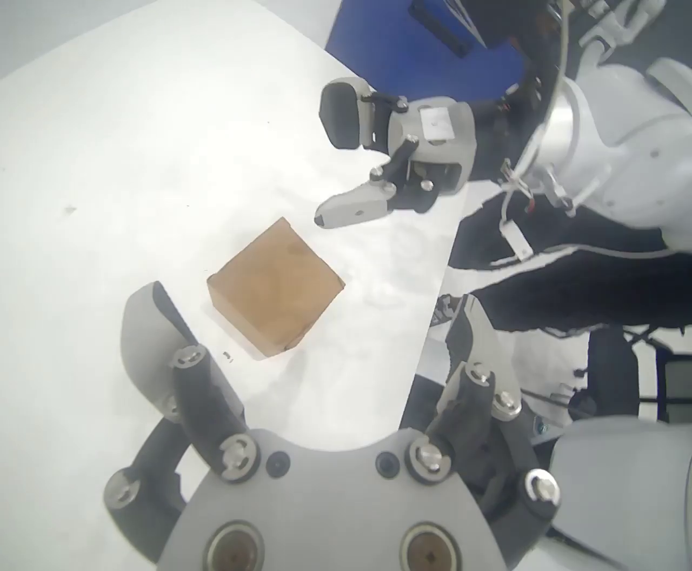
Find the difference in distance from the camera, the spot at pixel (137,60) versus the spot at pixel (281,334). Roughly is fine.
About 4in.
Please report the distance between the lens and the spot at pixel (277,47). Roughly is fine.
16in or so.
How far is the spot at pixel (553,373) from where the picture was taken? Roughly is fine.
It's roughly 57in from the lens.
